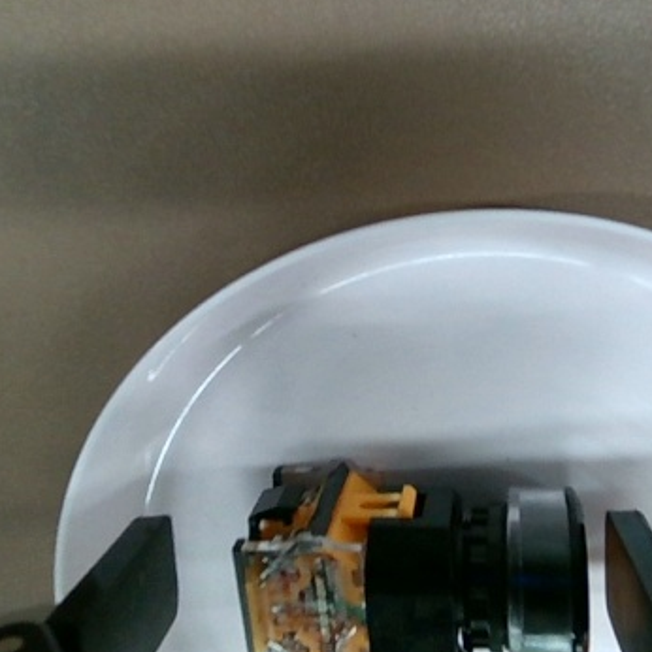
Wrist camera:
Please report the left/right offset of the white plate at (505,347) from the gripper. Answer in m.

right by 0.025 m

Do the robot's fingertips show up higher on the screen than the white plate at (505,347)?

no

